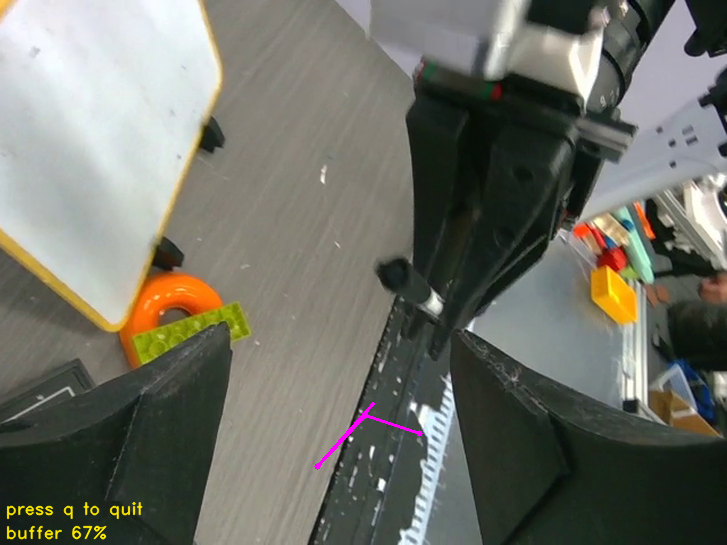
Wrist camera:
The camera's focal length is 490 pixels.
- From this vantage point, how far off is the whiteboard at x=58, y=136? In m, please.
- 0.281 m.
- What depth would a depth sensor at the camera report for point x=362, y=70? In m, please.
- 0.702 m.
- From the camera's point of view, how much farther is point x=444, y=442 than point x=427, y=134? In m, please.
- 0.397 m.
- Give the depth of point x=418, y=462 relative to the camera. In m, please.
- 0.541 m.
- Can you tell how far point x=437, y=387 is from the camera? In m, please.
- 0.593 m.
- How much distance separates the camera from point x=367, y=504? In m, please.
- 0.485 m.
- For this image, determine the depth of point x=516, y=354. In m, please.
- 0.716 m.
